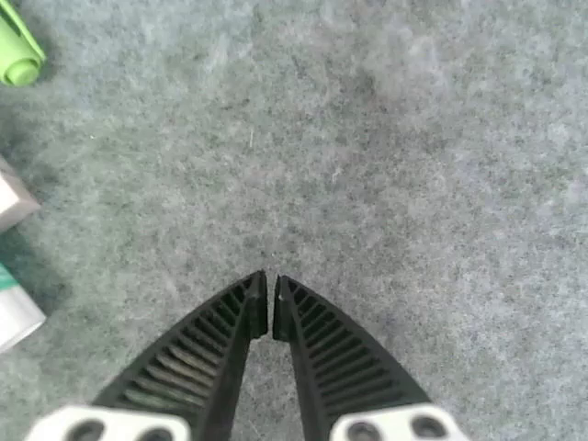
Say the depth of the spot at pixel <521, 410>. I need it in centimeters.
14.5 cm
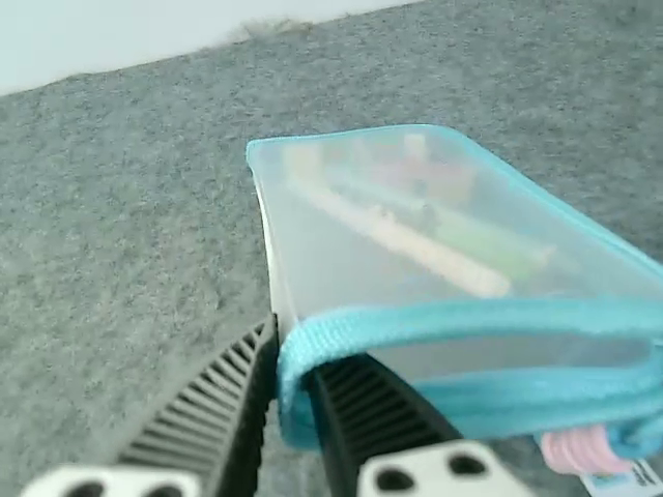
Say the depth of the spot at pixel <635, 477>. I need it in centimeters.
16.6 cm
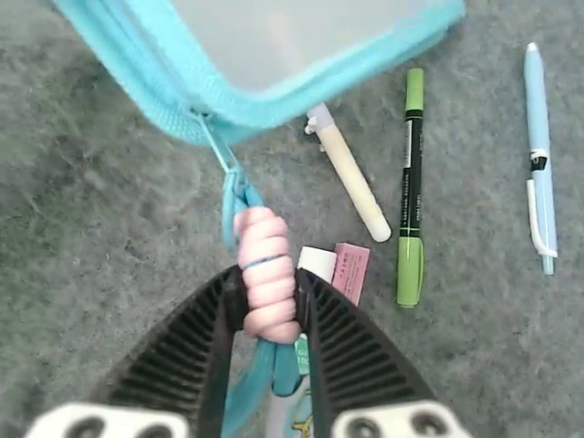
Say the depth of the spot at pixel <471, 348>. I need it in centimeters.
24.6 cm
